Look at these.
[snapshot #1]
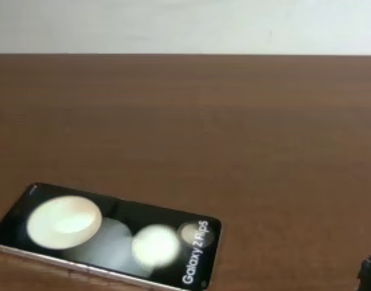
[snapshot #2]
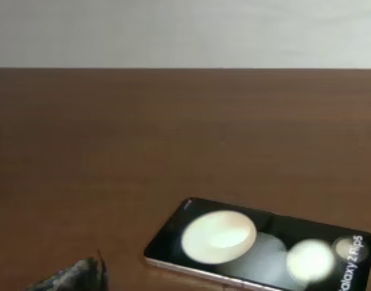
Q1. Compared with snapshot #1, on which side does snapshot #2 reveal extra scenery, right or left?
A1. Left.

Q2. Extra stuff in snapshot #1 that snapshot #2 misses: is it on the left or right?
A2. Right.

